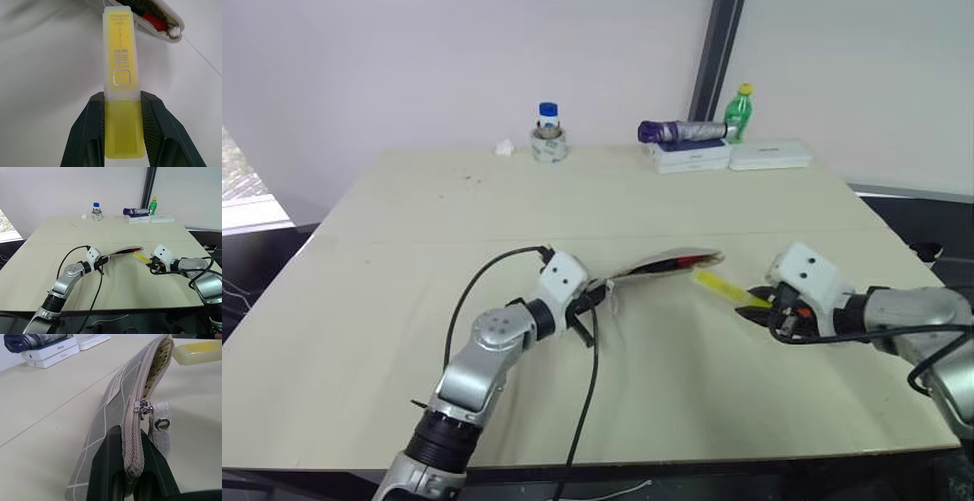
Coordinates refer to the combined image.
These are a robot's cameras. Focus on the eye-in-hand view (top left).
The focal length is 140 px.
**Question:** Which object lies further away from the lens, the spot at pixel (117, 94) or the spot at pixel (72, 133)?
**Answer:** The spot at pixel (117, 94)

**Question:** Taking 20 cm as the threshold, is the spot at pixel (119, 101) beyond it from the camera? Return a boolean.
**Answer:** False

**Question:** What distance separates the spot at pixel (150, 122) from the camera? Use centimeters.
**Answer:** Approx. 6.9 cm

